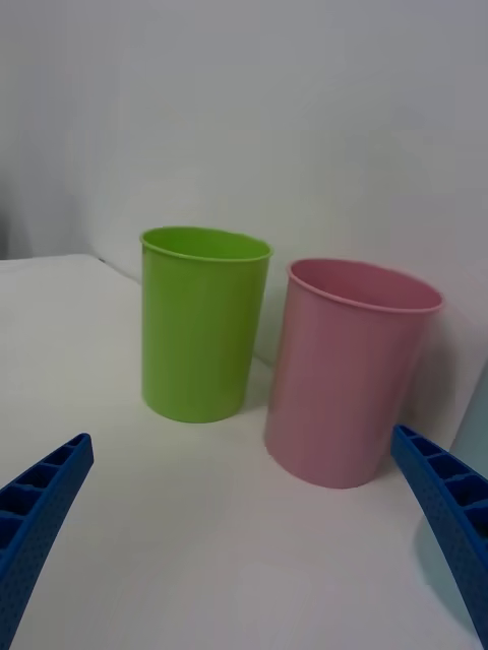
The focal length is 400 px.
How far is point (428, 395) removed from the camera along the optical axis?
49.8cm

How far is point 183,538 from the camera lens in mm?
365

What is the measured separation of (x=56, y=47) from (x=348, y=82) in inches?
34.40

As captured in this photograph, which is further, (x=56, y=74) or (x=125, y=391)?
(x=56, y=74)

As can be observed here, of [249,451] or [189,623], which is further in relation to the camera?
[249,451]

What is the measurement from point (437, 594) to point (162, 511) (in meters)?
0.258

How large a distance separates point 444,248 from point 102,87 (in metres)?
0.813

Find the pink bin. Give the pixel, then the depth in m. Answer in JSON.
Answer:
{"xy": [351, 376], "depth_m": 0.386}

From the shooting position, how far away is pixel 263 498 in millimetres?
421

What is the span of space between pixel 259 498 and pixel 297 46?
556 millimetres

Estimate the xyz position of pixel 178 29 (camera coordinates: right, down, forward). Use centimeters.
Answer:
(-10.2, -49.7, 65.7)

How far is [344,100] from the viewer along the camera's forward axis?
0.485m

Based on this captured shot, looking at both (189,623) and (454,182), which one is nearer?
(189,623)

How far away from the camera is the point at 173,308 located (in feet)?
1.486

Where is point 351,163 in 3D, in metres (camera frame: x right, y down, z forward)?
(0.139, -0.207, 0.497)

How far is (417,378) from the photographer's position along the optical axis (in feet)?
1.652

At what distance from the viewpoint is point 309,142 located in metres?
0.531

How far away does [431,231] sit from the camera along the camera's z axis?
44.9 centimetres
